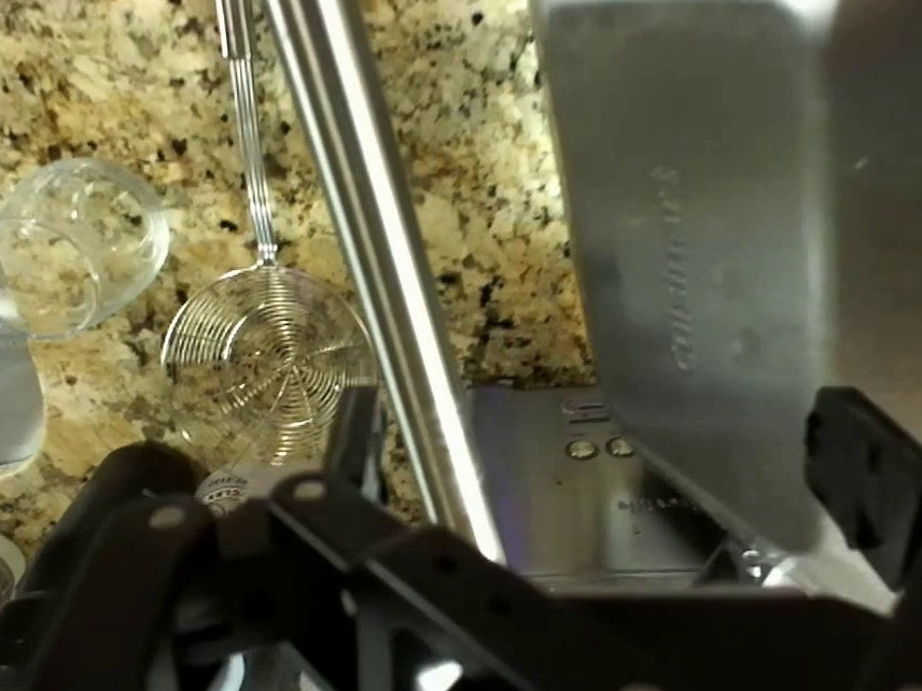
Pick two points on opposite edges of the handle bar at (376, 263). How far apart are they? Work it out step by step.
Physical size ≈ 1.6 cm
Opposite edges: (351, 271), (422, 250)
Size in the image = √((422 − 351)² + (271 − 250)²) = 74 px
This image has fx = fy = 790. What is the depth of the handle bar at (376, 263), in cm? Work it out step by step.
Depth = focal length × physical size / size in the image = 790 × 1.6 / 74 = 17.1 cm
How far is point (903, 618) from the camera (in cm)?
8.0
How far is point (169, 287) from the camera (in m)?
0.524
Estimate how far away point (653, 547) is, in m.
0.388
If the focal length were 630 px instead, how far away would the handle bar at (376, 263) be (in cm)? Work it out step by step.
Depth = focal length × physical size / size in the image = 630 × 1.6 / 74 = 13.6 cm
